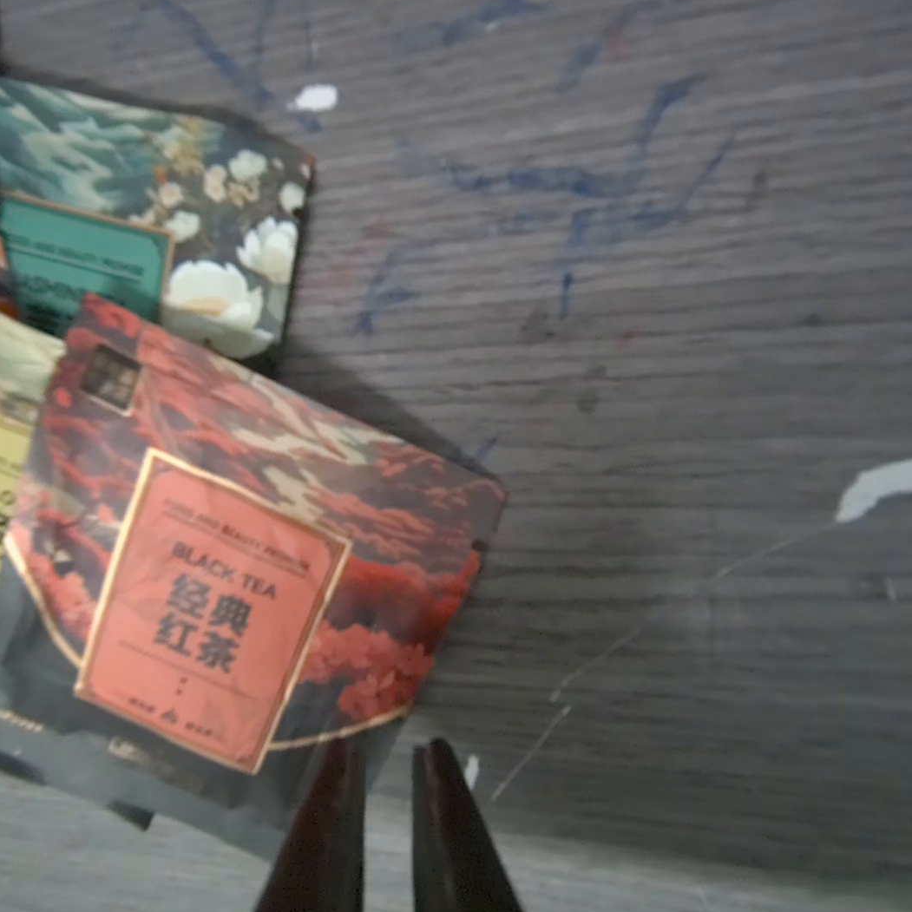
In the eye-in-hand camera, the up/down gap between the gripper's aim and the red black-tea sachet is one inch up.
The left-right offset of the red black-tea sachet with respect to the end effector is one inch left.
